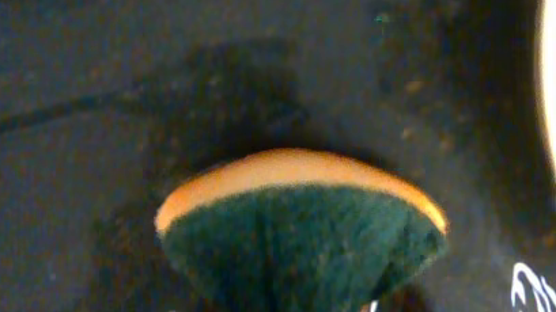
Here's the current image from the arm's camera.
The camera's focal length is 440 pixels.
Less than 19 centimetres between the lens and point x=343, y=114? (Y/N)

Y

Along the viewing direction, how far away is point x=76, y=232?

9.6 centimetres

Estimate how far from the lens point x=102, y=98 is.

9.4 centimetres

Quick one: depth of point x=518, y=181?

10.6 centimetres

